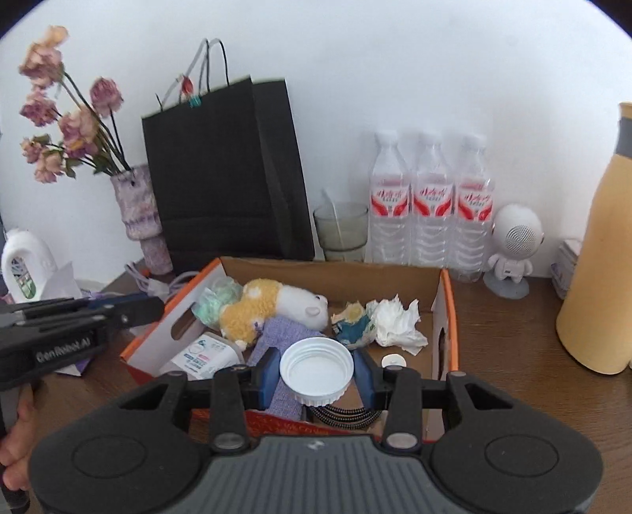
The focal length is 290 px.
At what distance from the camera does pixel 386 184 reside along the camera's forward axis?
0.384m

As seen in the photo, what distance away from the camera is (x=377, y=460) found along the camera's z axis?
1.97 inches

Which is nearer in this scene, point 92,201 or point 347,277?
point 347,277

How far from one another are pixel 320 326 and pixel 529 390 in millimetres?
260

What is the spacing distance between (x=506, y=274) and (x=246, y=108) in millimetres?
439

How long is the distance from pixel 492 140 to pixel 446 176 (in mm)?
102

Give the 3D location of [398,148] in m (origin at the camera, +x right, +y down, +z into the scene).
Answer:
(0.116, -0.194, 0.377)

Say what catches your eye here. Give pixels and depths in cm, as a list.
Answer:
- small white pack (205, 356): 29.8 cm
- black paper bag (225, 170): 38.4 cm
- purple cloth (284, 336): 33.9 cm
- cardboard box (332, 276): 38.8 cm
- plush toy (273, 308): 36.0 cm
- white lid (316, 370): 13.2 cm

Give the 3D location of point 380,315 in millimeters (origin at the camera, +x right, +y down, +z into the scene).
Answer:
(74, 36, 336)

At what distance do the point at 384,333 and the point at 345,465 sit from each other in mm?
288

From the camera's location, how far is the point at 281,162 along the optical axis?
0.396 meters

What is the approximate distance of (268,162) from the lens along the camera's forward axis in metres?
0.360

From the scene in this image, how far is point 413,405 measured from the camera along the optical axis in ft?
0.232

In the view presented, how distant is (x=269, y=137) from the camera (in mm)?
358

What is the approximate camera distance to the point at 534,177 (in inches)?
13.29

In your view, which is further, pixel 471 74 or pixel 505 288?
pixel 505 288

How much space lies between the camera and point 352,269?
375 mm

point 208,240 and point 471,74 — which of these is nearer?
point 471,74
